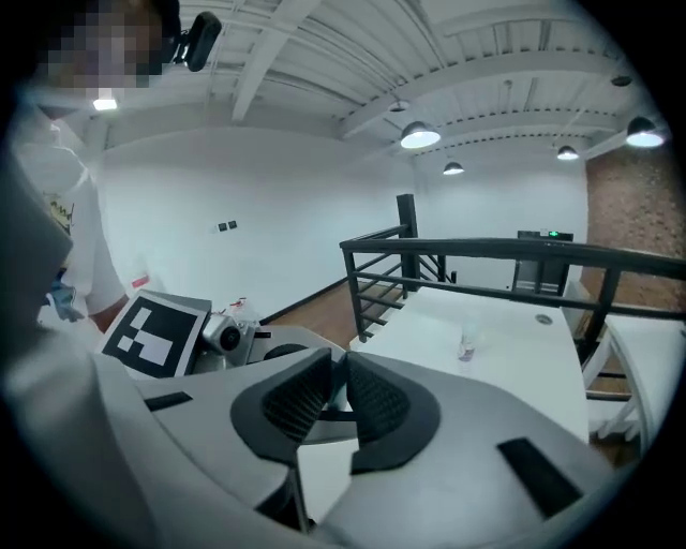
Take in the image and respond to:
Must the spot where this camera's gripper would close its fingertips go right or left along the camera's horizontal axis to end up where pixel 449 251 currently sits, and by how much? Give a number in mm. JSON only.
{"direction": "right", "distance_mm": 489}

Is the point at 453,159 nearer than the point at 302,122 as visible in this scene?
No

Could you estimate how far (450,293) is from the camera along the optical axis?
24.12 inches

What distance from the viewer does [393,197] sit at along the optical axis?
3.86 meters

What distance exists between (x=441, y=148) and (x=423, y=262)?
461.7cm

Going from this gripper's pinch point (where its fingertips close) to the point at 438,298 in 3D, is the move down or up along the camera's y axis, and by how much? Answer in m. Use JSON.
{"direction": "down", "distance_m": 0.072}

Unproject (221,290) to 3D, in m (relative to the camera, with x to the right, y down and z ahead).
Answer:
(-1.440, 0.263, 1.698)

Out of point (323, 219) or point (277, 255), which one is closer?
point (277, 255)

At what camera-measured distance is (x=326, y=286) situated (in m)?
2.76

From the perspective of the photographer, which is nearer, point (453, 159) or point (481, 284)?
point (453, 159)

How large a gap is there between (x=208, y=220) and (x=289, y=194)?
1132 millimetres

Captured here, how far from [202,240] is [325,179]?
202.1cm

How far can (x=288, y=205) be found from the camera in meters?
2.16

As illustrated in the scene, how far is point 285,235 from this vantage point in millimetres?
2187

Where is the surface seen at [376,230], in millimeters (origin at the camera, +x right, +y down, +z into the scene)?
(822, -861, 3509)

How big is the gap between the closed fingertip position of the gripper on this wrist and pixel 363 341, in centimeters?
142.2

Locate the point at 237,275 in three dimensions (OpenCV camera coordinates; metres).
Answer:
(-1.277, 0.082, 1.817)

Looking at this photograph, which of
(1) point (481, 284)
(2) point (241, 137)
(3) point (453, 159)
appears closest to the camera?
(2) point (241, 137)

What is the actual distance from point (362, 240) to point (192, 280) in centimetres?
191.4

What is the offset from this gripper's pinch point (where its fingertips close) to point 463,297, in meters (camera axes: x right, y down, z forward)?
(0.512, 0.066, 0.455)

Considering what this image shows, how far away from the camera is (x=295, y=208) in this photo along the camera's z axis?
223.0cm

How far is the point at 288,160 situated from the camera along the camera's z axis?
2040mm

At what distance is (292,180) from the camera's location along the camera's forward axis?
2.13 metres

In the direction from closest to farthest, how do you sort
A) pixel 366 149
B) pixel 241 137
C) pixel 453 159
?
pixel 241 137
pixel 366 149
pixel 453 159

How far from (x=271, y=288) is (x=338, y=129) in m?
3.07

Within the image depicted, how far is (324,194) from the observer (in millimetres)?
2513

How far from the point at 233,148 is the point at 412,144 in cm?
230.1
